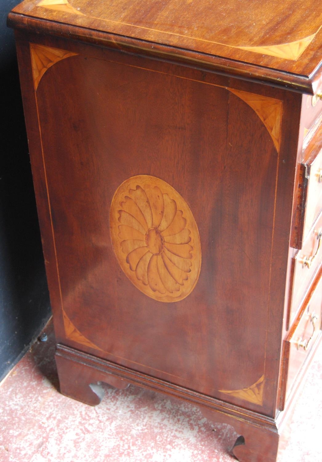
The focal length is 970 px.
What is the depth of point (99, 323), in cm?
155.9
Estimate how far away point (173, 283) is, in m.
1.430
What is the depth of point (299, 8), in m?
1.257
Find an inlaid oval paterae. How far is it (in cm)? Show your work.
Pixel: (155, 238)
Edges: (133, 177), (178, 301)
Apparent size = √((178 - 133)² + (301 - 177)²) = 132 px
Actual size ≈ 19.0 cm
Distance = focal length · actual size / apparent size = 970 · 19.0 / 132 = 139.6 cm
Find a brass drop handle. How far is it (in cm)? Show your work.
Pixel: (308, 341)
Edges: (298, 349), (316, 314)
Apparent size = √((316 - 298)² + (349 - 314)²) = 39 px
Actual size ≈ 5.9 cm
Distance = focal length · actual size / apparent size = 970 · 5.9 / 39 = 146.7 cm
